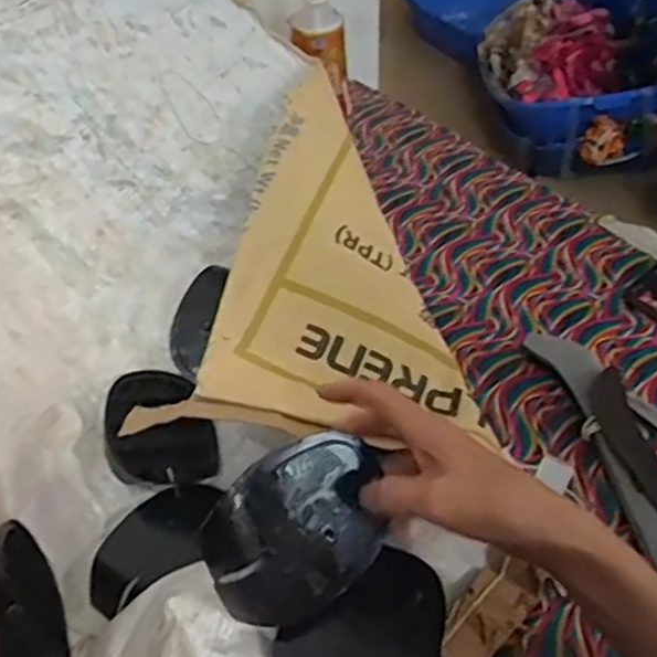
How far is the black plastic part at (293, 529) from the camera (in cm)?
45.1
